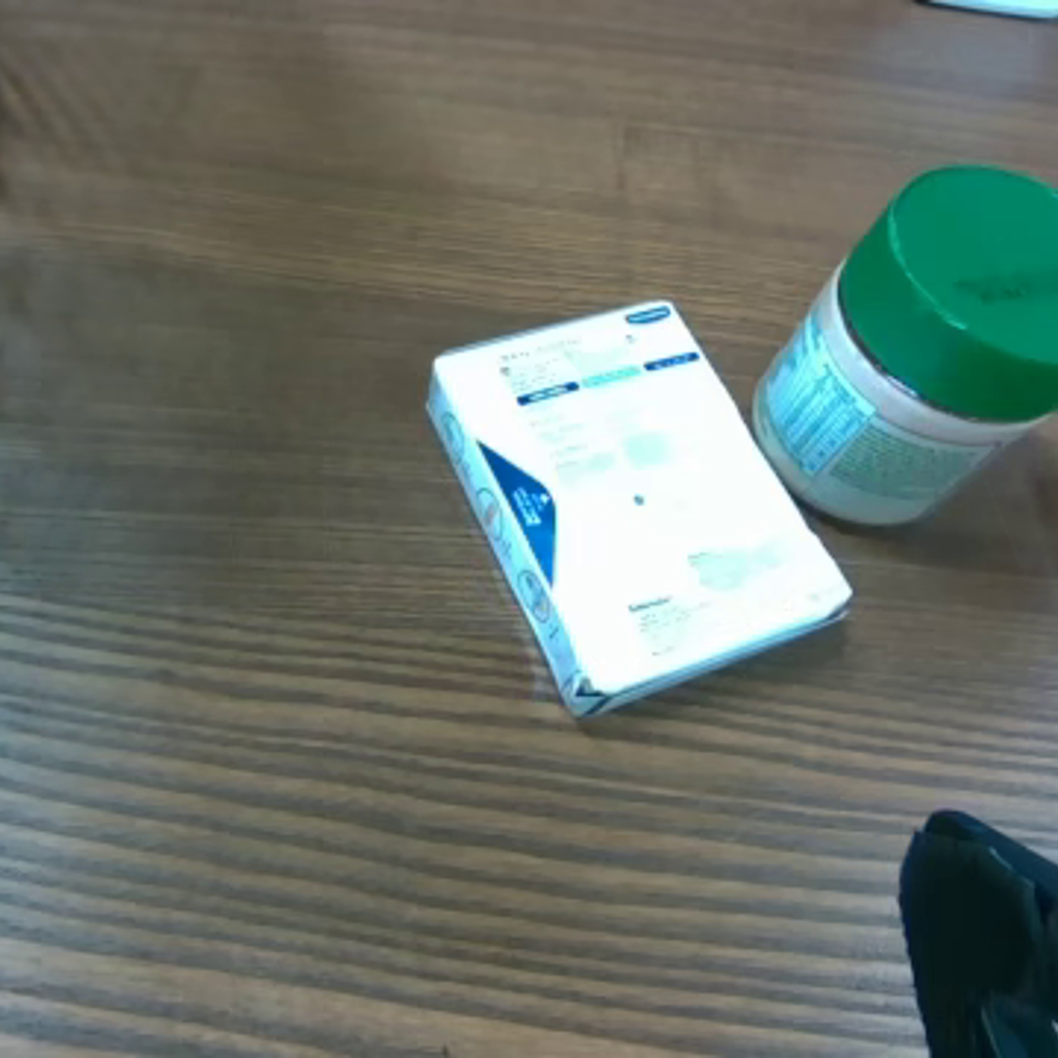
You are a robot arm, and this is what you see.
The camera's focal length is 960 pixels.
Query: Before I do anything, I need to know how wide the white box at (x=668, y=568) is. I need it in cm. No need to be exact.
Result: 8
